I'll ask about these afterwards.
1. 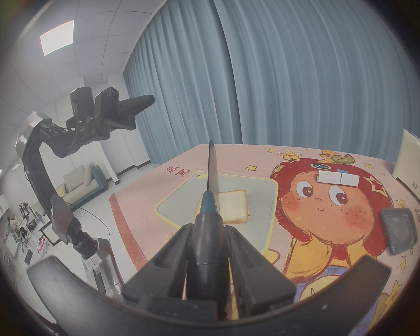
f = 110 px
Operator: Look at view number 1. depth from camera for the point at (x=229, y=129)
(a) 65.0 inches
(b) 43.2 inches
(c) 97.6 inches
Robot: b
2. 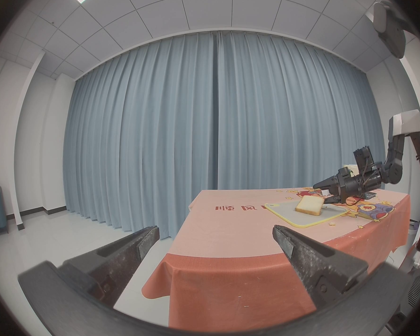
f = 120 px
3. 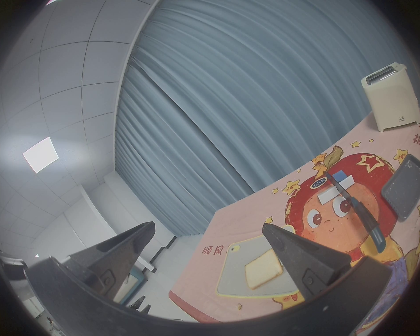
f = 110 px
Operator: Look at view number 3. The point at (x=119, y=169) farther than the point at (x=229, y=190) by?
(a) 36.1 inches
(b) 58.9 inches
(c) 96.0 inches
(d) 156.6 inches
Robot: b
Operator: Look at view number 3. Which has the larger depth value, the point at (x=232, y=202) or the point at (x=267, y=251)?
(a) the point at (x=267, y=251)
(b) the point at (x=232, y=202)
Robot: b
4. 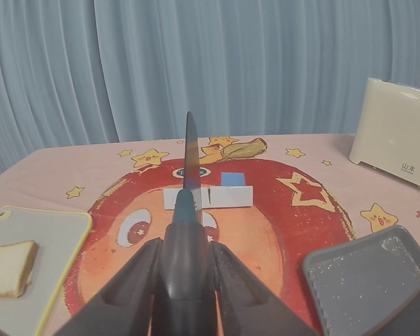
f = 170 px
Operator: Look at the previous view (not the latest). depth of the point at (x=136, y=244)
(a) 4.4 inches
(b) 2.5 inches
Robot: b
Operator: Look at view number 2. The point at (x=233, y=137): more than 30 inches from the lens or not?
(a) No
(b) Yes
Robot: b
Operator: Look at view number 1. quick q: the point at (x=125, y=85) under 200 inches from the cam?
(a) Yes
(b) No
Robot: a
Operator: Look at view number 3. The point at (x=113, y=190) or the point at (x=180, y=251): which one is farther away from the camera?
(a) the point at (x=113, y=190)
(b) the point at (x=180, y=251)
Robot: a
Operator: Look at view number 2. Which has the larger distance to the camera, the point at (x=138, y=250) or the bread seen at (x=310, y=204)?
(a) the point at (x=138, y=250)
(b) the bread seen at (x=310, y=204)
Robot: b
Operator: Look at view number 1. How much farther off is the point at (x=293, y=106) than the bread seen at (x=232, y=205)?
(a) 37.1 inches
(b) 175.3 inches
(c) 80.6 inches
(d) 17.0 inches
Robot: d
